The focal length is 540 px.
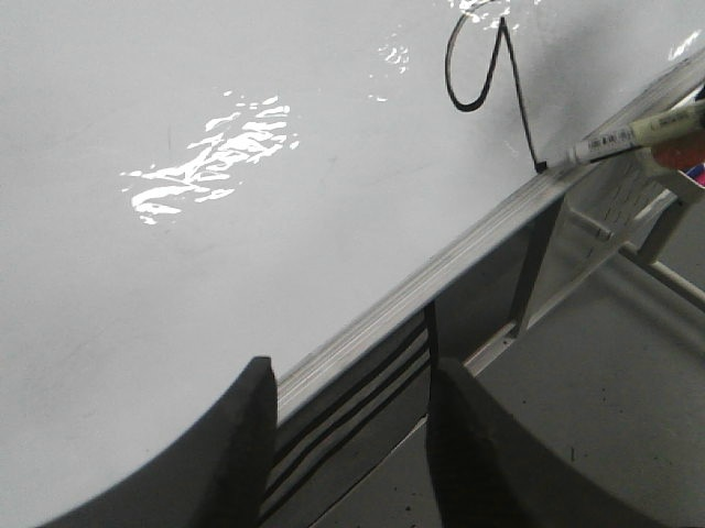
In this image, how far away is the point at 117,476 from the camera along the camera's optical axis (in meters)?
0.251

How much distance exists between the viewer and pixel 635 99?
0.360 meters

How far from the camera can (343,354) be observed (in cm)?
29.0

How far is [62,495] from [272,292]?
0.418 feet

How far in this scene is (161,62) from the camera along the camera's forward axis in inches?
9.26

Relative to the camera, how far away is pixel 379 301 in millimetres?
300

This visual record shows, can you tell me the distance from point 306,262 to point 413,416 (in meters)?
0.383

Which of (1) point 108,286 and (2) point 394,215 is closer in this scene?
(1) point 108,286

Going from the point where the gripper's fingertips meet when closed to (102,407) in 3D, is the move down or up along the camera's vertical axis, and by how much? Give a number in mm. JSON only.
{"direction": "down", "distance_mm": 41}

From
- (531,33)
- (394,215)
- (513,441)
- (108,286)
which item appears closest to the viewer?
(513,441)

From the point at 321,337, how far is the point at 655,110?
26.8cm

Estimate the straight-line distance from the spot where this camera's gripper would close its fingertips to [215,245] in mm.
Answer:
157

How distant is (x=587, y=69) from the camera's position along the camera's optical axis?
340mm

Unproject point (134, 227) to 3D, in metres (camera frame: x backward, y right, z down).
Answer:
(-0.239, -0.095, -0.006)

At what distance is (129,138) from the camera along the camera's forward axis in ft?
0.766

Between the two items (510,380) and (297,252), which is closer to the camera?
(297,252)

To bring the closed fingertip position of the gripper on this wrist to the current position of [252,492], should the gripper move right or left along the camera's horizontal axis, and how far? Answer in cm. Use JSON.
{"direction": "left", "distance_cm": 1.7}

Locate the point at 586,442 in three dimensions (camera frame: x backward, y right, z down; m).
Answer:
(-1.039, 0.442, 0.381)

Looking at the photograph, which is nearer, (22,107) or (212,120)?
(22,107)

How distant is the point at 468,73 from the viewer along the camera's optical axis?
30.5cm

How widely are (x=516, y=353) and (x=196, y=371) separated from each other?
0.999 metres

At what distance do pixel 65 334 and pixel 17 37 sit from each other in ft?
0.397

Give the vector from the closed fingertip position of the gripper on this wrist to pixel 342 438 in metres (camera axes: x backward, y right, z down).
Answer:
(-0.358, -0.009, 0.138)

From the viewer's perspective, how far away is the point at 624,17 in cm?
34.6

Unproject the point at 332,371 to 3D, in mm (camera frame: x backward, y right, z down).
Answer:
(-287, -11, 69)

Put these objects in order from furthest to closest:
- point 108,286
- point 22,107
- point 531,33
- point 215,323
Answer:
1. point 531,33
2. point 215,323
3. point 108,286
4. point 22,107

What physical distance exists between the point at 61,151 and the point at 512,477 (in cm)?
21.6
